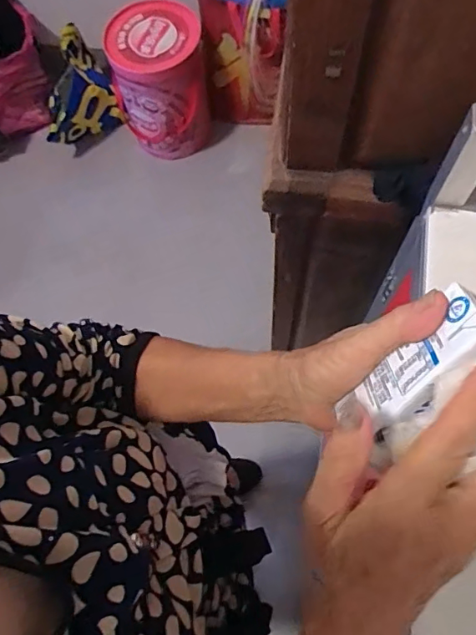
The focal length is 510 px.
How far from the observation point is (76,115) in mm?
1539

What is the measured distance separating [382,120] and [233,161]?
134.2 cm

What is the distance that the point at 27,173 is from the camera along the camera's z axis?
5.682 ft

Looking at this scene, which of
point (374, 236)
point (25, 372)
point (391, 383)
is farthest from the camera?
point (374, 236)

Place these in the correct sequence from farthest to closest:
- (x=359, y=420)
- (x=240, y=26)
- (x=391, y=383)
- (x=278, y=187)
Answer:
1. (x=240, y=26)
2. (x=278, y=187)
3. (x=391, y=383)
4. (x=359, y=420)

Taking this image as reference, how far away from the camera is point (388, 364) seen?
284 millimetres

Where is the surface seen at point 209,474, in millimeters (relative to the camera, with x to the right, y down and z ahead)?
(-25, 135, 437)

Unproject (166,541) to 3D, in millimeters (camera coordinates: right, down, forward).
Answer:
(-50, 156, 352)

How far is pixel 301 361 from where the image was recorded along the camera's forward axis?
315 mm

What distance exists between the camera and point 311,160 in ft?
1.64

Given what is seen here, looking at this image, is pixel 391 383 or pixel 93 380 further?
pixel 93 380

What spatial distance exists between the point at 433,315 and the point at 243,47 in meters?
1.39

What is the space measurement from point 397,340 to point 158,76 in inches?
50.48

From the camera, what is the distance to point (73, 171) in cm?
174.1

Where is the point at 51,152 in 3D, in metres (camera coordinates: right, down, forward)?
(-0.611, -0.540, 1.676)

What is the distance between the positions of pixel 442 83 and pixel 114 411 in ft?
1.17

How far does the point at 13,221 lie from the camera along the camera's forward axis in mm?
1836

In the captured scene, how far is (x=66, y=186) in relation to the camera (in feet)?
5.85

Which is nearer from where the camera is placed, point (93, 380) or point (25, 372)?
point (25, 372)

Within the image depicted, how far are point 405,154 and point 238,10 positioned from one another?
3.631ft

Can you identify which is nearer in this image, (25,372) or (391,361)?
(391,361)

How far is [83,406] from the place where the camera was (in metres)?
0.37

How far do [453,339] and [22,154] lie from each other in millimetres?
1735
